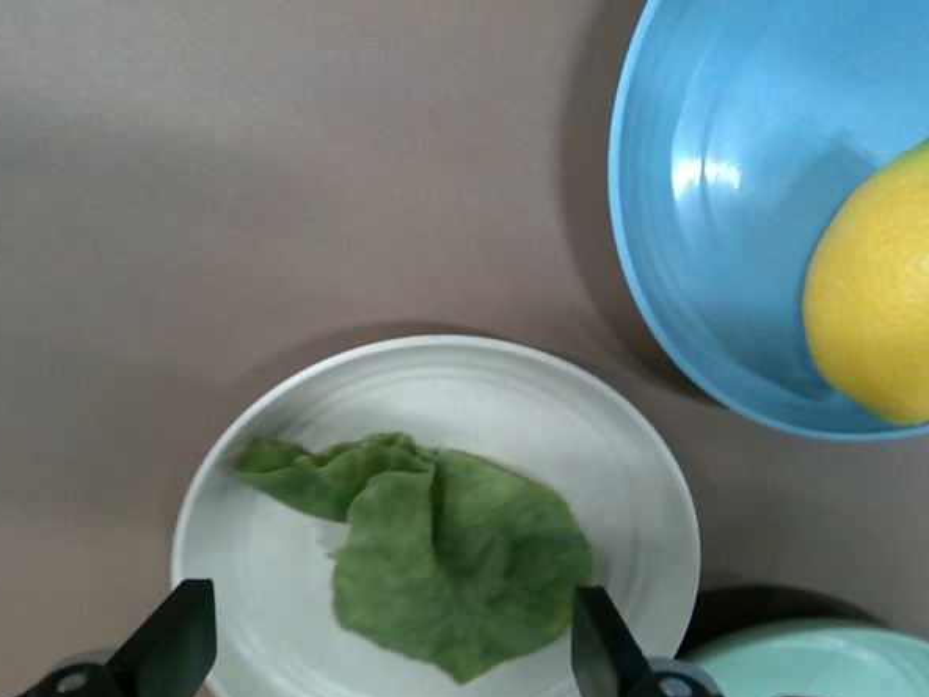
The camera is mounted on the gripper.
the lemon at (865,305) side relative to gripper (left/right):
right
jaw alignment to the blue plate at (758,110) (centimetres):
right by 11.9 and up by 15.0
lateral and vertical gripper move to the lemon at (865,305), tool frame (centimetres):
right by 14.3 and up by 8.4
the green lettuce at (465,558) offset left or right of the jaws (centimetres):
right by 2.3
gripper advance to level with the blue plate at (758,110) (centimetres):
5.1
